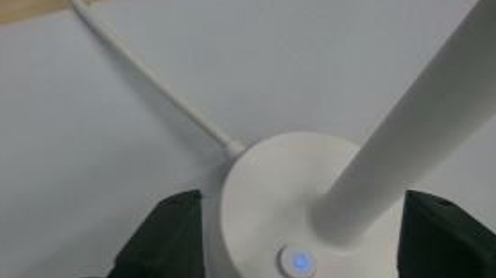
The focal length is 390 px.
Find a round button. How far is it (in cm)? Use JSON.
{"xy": [296, 260], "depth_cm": 15.2}
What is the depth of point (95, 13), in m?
0.236
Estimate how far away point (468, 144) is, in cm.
27.5
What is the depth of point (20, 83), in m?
0.195
